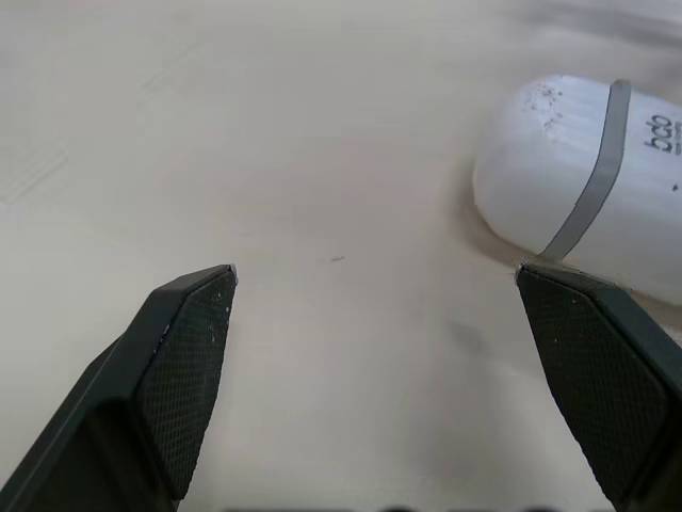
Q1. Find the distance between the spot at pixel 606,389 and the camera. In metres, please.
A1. About 0.07 m.

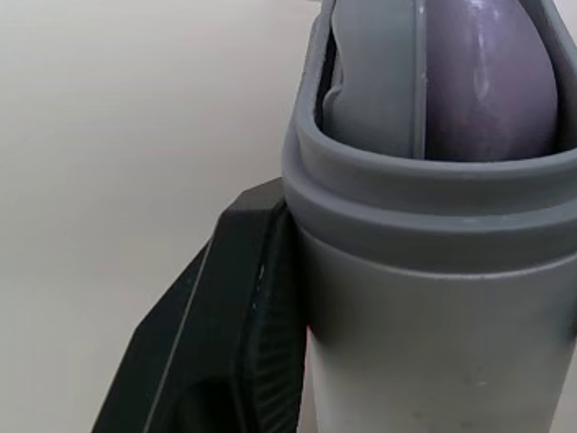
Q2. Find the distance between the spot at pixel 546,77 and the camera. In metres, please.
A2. About 0.08 m.

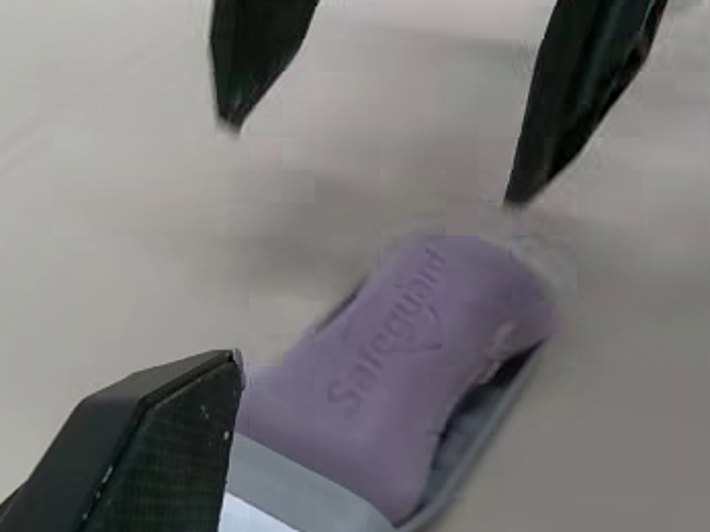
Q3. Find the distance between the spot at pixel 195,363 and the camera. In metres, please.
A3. About 0.10 m.

